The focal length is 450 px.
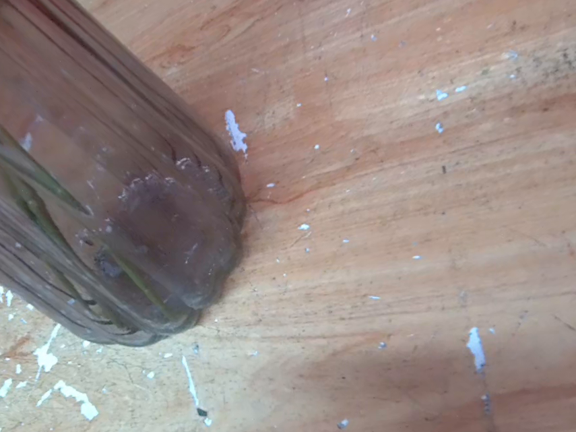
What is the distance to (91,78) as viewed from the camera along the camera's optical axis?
0.129 metres

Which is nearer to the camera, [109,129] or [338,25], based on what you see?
[109,129]

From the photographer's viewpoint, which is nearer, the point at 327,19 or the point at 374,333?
the point at 374,333

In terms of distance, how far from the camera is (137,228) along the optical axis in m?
0.145

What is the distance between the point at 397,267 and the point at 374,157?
0.047m

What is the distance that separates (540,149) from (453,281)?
0.052 metres

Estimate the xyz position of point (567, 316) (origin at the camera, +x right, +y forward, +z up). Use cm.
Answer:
(8.1, 15.2, -3.0)

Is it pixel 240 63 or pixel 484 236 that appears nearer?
pixel 484 236

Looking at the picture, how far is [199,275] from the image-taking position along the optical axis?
171 millimetres

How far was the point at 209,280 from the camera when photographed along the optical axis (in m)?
0.177

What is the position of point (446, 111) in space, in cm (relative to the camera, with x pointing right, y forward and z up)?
(5.9, 19.8, 3.6)

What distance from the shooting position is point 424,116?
0.657ft

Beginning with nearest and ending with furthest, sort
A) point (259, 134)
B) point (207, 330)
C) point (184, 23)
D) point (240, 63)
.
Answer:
point (207, 330)
point (259, 134)
point (240, 63)
point (184, 23)

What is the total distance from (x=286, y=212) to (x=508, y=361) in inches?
3.73

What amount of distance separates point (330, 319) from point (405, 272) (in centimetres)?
3.1

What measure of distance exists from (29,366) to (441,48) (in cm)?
23.7

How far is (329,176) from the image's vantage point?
20.2 cm

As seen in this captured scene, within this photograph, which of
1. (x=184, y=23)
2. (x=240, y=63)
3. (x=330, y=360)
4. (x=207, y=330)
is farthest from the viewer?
(x=184, y=23)

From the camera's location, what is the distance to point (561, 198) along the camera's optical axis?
169mm

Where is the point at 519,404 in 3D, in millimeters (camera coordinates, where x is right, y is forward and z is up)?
(67, 145, -53)

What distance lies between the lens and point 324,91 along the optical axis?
22.3cm

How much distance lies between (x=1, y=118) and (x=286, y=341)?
4.74 inches

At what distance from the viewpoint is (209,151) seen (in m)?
0.178
